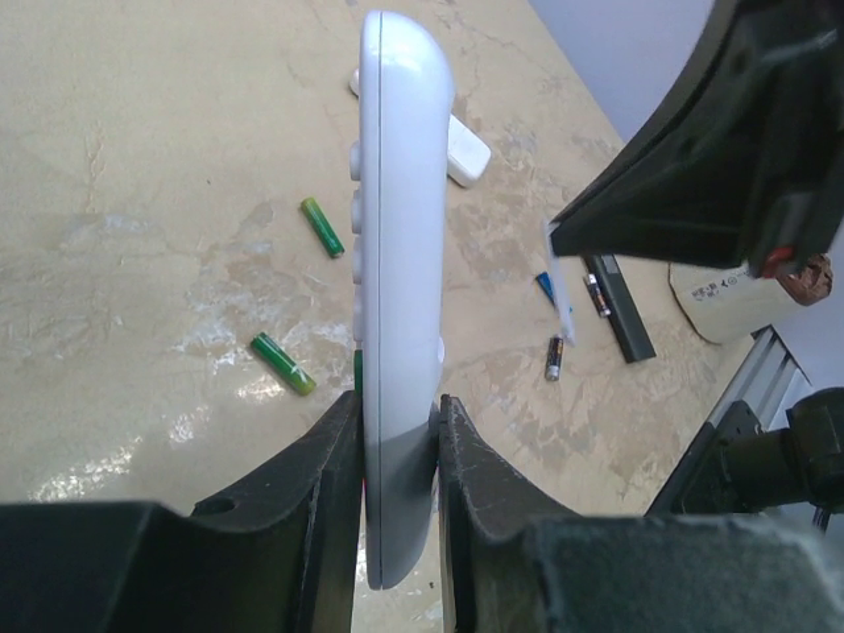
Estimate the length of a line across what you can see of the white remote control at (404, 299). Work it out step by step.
Real size ≈ 1.9 cm
Edge pixels: (354, 298), (441, 301)
Size in the image = sqrt((441 - 354)^2 + (301 - 298)^2) = 87 px
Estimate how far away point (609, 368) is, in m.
0.463
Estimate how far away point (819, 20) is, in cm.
14.1
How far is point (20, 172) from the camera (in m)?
0.259
